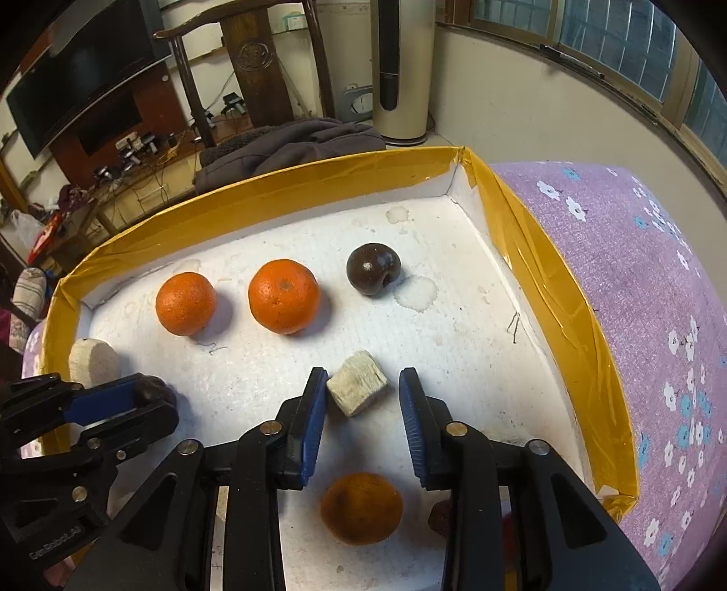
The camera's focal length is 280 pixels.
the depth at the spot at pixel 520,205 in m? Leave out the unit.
0.125

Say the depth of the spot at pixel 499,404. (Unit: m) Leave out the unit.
0.118

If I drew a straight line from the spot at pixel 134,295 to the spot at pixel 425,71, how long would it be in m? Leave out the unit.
1.729

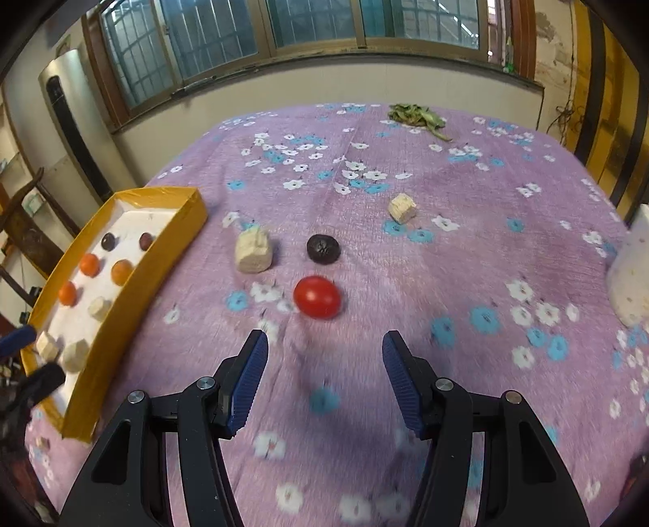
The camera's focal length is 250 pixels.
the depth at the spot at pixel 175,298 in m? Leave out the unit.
0.206

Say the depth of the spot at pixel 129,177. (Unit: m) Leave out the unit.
1.364

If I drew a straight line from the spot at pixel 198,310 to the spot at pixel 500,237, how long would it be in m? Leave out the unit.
0.286

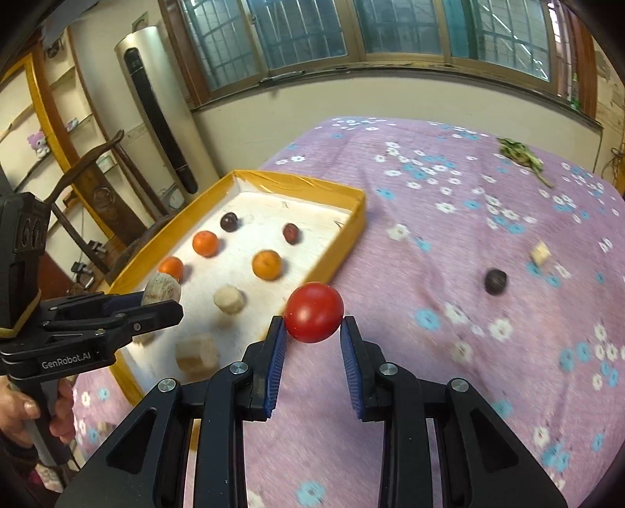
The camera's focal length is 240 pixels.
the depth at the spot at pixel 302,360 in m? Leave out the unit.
0.187

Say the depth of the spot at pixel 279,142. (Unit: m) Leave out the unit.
1.463

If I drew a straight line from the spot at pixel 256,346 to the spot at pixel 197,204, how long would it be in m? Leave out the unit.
0.295

